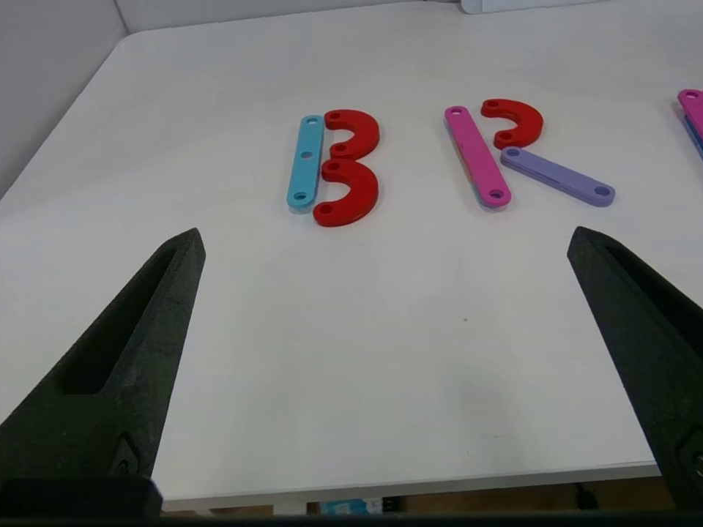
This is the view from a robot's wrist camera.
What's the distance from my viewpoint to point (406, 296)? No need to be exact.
About 28 cm.
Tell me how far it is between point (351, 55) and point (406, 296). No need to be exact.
About 32 cm.
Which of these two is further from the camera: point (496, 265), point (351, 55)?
Point (351, 55).
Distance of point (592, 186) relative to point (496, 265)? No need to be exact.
About 10 cm.
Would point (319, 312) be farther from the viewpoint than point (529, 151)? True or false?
False.
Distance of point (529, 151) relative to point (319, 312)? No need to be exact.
About 20 cm.
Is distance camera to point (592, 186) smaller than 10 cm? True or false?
False.
